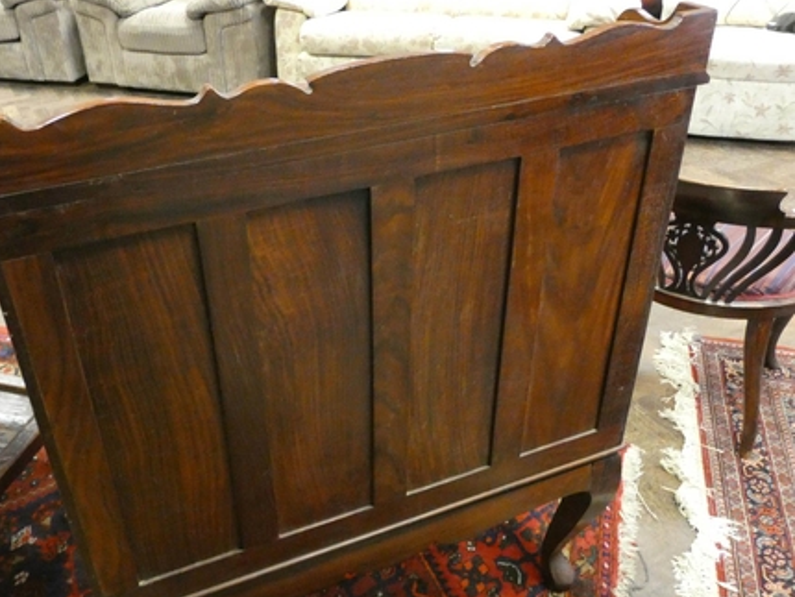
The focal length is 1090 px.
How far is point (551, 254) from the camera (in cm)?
201.7
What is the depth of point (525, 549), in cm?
281.2
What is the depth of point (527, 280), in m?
2.020
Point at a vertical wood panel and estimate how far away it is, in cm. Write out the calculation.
Pixel: (163, 418)
Edges: (126, 241), (189, 562)
Apparent size = √((189 − 126)² + (562 − 241)²) = 327 px
Real size ≈ 56.4 cm
Depth = focal length × real size ÷ apparent size = 1090 × 56.4 ÷ 327 = 188.0 cm
